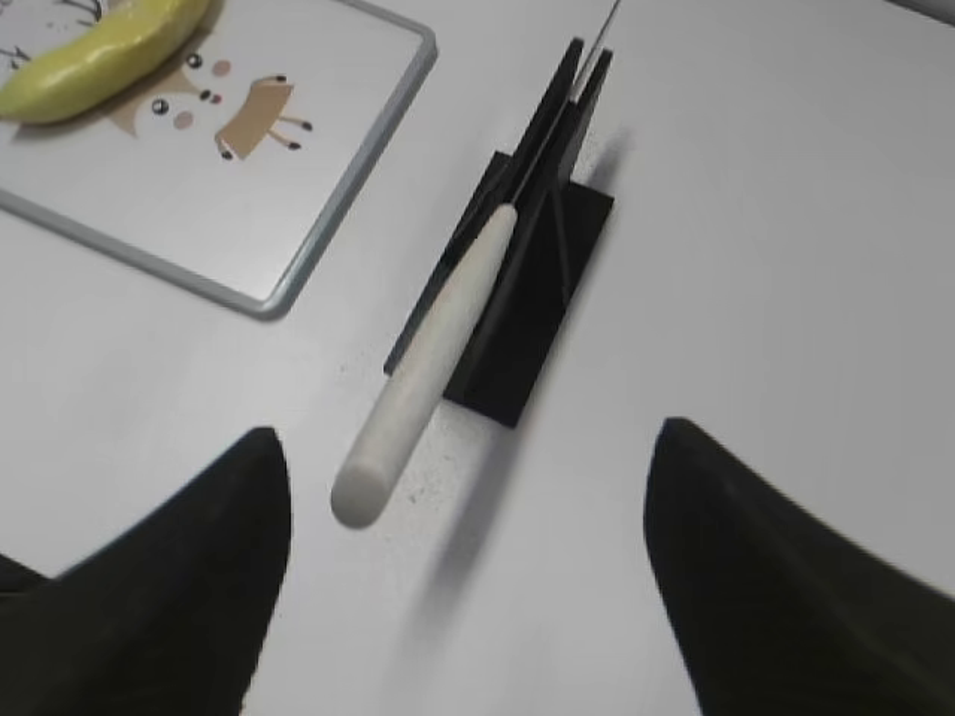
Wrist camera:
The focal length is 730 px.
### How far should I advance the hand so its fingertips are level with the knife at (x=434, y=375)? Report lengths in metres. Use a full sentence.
The approach depth from the fingertips to the knife at (x=434, y=375) is about 0.116 metres.

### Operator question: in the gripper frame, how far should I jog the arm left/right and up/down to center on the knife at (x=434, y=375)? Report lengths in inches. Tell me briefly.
Go 0.4 inches to the left and 1.6 inches down.

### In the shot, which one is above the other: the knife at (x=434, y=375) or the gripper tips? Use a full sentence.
In the shot, the knife at (x=434, y=375) is above the gripper tips.

